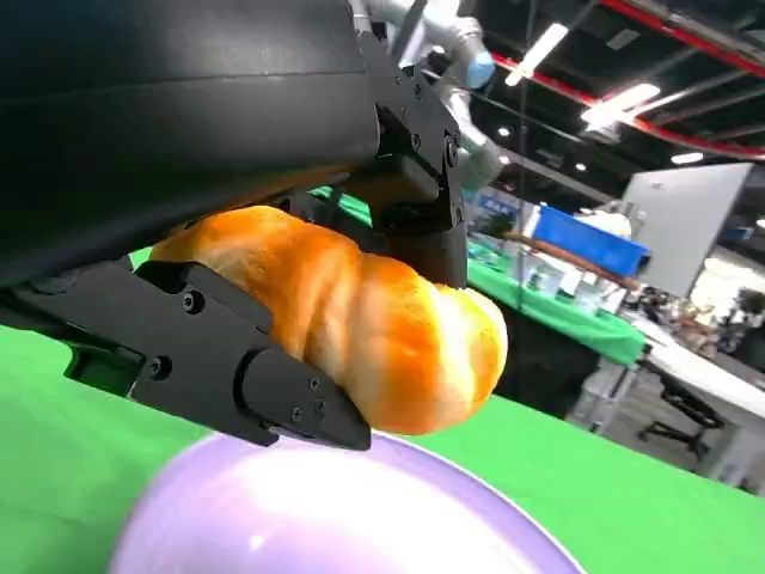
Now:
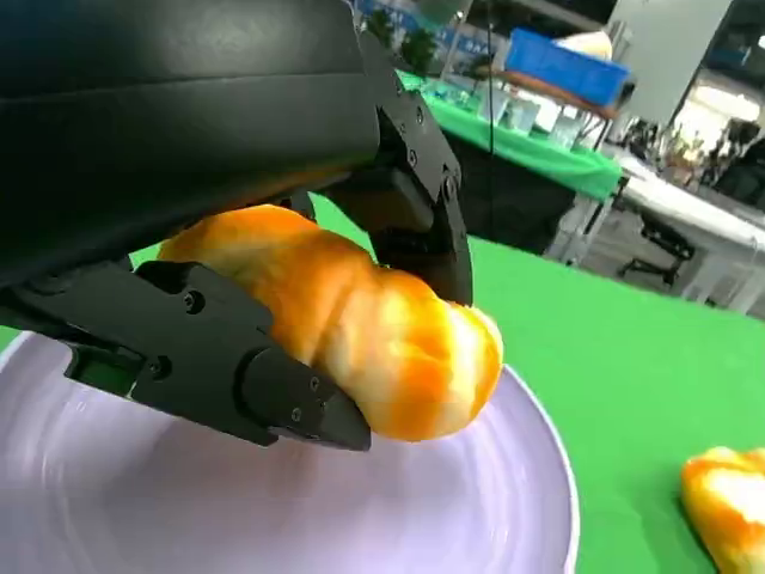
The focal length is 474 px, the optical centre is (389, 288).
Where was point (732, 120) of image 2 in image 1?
[743, 290]
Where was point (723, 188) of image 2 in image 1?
[739, 355]
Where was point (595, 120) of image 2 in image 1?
[614, 286]
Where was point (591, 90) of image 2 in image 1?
[611, 261]
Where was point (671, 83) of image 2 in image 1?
[685, 259]
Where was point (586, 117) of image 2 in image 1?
[604, 282]
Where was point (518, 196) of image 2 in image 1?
[543, 355]
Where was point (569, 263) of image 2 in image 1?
[594, 427]
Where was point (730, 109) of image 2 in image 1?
[742, 280]
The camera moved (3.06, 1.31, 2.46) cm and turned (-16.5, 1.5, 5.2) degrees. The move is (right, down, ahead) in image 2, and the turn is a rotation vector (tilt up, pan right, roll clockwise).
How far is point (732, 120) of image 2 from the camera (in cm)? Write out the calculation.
Same point in image 1: (743, 290)
Lens distortion: small
Corrected for the turn = (743, 290) rotated by (16.5, -1.5, -5.2) degrees = (734, 118)
Parallax in x = 734 - 732 = 2 px, too small to triangulate
Depth ≈ 459.0 cm
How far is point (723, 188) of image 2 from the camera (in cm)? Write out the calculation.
Same point in image 1: (739, 355)
Lens distortion: small
Corrected for the turn = (739, 355) rotated by (16.5, -1.5, -5.2) degrees = (722, 186)
Parallax in y = 186 - 188 = -2 px, too small to triangulate
Depth ≈ 299.0 cm
